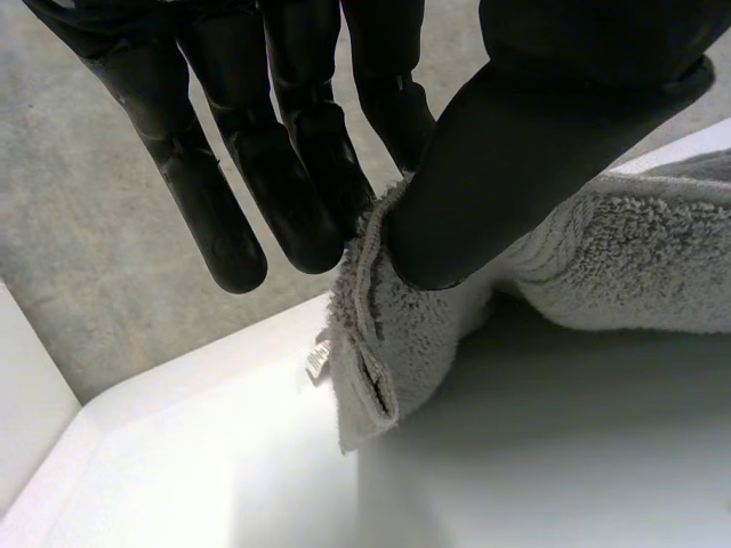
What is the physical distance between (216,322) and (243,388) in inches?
6.58

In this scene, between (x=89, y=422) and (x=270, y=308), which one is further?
(x=270, y=308)

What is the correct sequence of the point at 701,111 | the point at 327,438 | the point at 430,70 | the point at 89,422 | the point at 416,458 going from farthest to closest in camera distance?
the point at 701,111 > the point at 430,70 > the point at 89,422 > the point at 327,438 > the point at 416,458

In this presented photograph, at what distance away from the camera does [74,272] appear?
55.5 centimetres

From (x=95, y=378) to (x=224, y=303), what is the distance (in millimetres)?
191

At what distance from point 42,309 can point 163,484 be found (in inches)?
12.75

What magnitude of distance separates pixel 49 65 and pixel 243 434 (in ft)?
1.54

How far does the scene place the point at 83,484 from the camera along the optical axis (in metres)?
0.40

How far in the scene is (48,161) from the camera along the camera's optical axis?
0.52 m

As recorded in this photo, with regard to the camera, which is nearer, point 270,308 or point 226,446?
point 226,446

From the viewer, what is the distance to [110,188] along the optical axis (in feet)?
1.80

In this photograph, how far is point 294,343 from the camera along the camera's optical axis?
1.761ft

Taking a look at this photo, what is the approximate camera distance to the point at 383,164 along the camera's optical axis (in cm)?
63.6

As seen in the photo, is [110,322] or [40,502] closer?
[40,502]

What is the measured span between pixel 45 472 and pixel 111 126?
38.6 cm

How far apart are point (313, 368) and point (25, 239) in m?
0.39

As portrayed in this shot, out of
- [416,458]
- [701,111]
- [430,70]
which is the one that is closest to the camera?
[416,458]

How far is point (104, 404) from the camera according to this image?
1.759 feet

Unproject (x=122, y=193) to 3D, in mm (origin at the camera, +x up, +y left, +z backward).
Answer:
(105, 302, -553)

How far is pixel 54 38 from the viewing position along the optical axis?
50.4cm

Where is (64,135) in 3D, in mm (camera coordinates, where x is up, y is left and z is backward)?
(168, 356, -523)

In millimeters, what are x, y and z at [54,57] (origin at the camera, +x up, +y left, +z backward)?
(251, 356, -507)

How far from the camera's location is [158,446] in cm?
42.5
